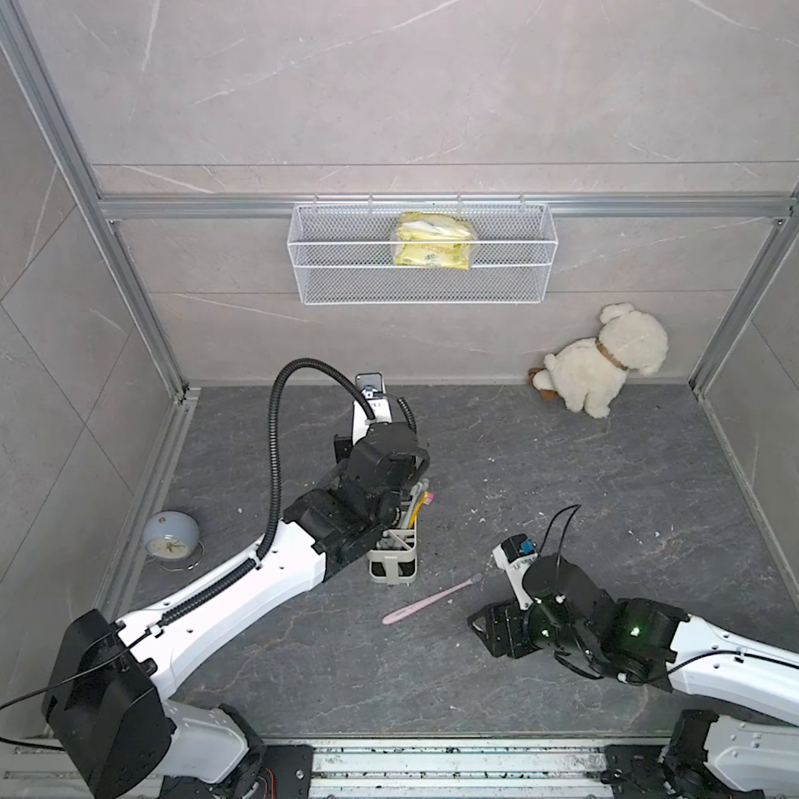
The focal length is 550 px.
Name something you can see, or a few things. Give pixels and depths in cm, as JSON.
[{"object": "white plush dog toy", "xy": [588, 375], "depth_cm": 111.6}, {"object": "yellow wipes packet", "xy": [425, 239], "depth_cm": 89.5}, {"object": "white wire mesh basket", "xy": [370, 252], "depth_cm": 91.7}]
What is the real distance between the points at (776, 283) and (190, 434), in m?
1.20
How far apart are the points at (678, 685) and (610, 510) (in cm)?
50.8
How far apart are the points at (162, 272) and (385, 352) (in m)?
0.47
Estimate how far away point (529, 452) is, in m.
1.12
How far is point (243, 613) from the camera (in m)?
0.48
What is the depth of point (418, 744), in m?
0.78
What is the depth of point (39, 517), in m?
0.82
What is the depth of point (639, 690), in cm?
82.6
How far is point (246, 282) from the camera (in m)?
1.06
